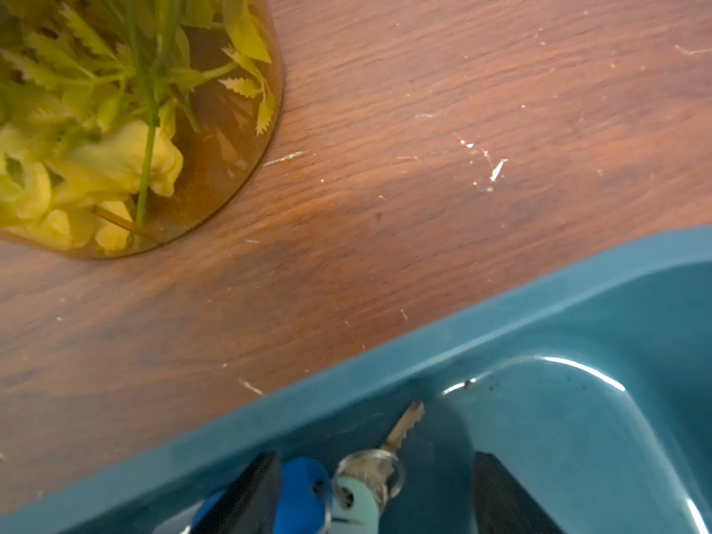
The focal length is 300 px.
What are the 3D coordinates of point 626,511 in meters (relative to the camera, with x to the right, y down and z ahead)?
(0.086, 0.073, 0.087)

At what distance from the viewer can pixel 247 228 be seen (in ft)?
0.41

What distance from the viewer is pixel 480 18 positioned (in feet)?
0.46

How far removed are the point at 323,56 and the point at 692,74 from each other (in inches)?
6.23

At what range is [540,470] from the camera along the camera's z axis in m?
0.09

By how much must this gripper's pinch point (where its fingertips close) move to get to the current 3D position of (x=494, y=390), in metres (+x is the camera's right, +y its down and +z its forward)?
(0.043, -0.016, 0.005)

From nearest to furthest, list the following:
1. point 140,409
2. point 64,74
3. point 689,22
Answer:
point 64,74
point 140,409
point 689,22

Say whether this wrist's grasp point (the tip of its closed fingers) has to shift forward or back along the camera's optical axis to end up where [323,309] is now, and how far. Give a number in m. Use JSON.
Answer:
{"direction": "forward", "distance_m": 0.021}

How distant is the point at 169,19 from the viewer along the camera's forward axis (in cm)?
8.6

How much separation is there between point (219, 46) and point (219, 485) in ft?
0.43

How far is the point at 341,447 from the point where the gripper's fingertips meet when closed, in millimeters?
10

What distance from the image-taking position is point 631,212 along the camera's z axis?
0.11 m

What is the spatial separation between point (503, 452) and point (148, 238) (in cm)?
14.5

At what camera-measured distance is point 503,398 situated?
0.10m

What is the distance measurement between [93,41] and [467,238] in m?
0.12

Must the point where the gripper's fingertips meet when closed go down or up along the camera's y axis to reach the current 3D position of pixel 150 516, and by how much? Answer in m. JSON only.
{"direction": "down", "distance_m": 0.020}

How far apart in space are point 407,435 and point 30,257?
162mm

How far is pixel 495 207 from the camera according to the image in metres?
0.12

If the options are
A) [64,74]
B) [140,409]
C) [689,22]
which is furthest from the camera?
[689,22]

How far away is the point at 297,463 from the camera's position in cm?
9.2

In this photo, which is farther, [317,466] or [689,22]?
[689,22]

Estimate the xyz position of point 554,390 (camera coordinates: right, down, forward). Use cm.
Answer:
(6.7, 3.9, 9.6)

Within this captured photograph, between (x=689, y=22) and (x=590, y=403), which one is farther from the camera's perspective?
(x=689, y=22)

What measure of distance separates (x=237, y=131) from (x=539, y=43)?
0.440 feet

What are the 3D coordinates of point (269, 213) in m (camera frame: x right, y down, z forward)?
(-0.035, -0.020, 0.125)

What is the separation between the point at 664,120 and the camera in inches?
4.76

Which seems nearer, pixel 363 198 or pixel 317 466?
pixel 317 466
